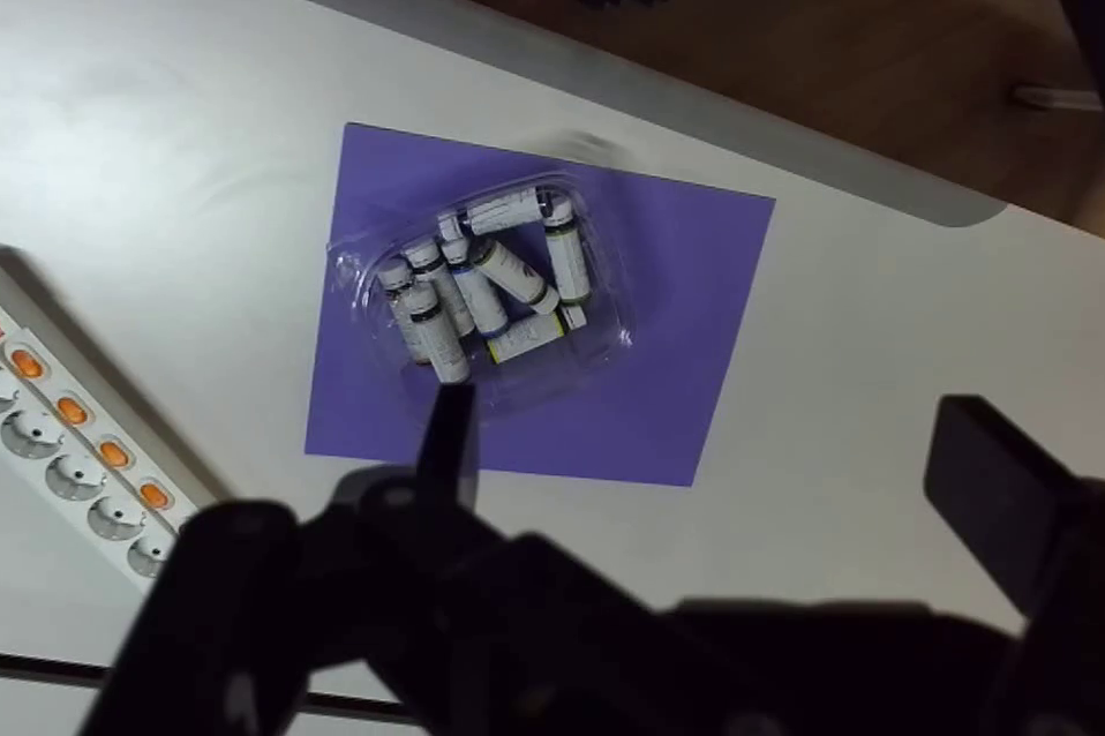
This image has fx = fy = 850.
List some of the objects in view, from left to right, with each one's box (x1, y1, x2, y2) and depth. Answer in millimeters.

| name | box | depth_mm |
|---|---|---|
| purple sheet | [306, 123, 774, 486] | 653 |
| clear plastic container | [328, 170, 633, 420] | 657 |
| small white bottle | [376, 258, 429, 365] | 592 |
| small white bottle | [403, 281, 469, 384] | 619 |
| small white bottle | [403, 238, 475, 337] | 590 |
| small white bottle | [442, 238, 509, 339] | 616 |
| small white bottle | [461, 186, 550, 235] | 590 |
| small white bottle | [469, 238, 559, 315] | 594 |
| small white bottle | [486, 313, 566, 363] | 628 |
| small white bottle | [544, 195, 591, 306] | 600 |

